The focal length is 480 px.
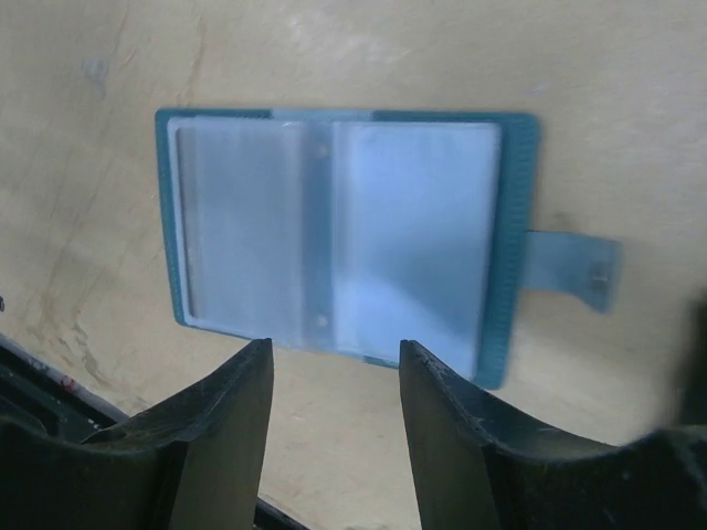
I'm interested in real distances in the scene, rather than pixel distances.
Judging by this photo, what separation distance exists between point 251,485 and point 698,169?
0.532ft

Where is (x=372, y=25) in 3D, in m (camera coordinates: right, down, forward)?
(0.007, -0.086, 0.173)

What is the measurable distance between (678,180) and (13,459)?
18.3 centimetres

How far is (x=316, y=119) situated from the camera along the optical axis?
184 millimetres

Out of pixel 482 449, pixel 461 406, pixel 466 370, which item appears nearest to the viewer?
pixel 482 449

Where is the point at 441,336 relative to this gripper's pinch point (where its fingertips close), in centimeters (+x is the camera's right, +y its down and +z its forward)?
(3.9, -0.1, 3.6)

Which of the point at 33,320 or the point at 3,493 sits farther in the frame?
the point at 33,320

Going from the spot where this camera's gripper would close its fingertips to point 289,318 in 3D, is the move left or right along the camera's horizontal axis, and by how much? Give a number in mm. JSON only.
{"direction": "left", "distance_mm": 21}

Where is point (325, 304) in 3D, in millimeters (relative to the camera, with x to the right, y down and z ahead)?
(-12, 16, 196)

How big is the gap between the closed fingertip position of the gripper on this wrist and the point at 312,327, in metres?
0.05

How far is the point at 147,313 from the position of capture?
0.813 ft

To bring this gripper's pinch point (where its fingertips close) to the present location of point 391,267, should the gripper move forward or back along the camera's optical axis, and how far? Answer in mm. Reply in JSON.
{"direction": "forward", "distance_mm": 37}

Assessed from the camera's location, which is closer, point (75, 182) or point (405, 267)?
point (405, 267)

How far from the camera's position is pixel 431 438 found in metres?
0.10

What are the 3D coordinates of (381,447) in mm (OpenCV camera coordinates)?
(13, 86, 224)

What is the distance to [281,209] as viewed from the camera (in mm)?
190

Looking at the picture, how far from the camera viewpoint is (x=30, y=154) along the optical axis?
24.3cm

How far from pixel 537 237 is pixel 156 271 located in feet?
0.58

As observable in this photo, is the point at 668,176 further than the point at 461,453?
Yes

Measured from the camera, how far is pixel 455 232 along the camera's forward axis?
17.2 cm

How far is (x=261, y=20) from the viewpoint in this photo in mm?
185

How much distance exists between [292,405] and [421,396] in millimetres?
141

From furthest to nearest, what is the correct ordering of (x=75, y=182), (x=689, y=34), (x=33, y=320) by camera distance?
(x=33, y=320)
(x=75, y=182)
(x=689, y=34)

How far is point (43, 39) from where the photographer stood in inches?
8.66

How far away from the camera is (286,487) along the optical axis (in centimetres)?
25.2

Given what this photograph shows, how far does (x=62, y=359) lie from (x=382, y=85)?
0.25m

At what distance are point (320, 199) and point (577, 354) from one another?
114mm
